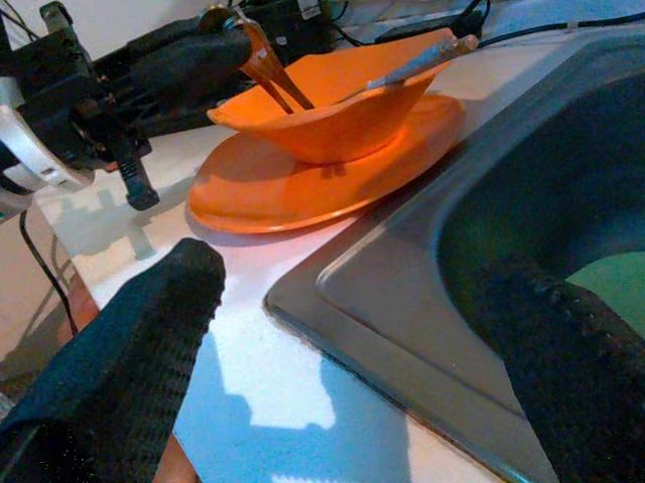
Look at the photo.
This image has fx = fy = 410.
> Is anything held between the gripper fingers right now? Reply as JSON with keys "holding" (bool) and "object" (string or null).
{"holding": false, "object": null}
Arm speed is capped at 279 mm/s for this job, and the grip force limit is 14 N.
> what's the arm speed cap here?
279 mm/s
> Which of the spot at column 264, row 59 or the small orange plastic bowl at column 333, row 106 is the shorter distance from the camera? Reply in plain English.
Looking at the spot at column 264, row 59 and the small orange plastic bowl at column 333, row 106, the camera sits closer to the small orange plastic bowl.
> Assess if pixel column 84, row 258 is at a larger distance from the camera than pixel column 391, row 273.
yep
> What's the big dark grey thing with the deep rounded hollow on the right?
a sink
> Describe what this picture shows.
Two dark textured gripper fingers are open over a white counter next to a dark sink, with an orange bowl of utensils on an orange plate behind them and black robot hardware at the left.
